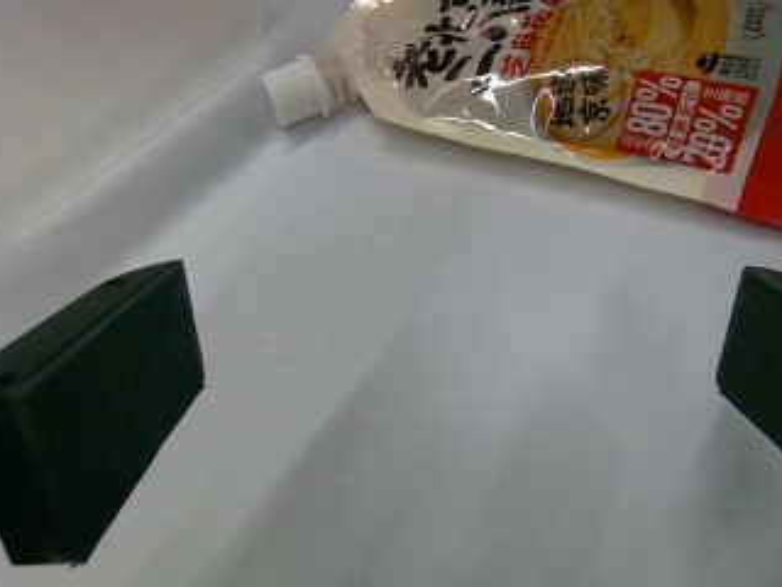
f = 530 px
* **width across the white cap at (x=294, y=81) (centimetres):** 2
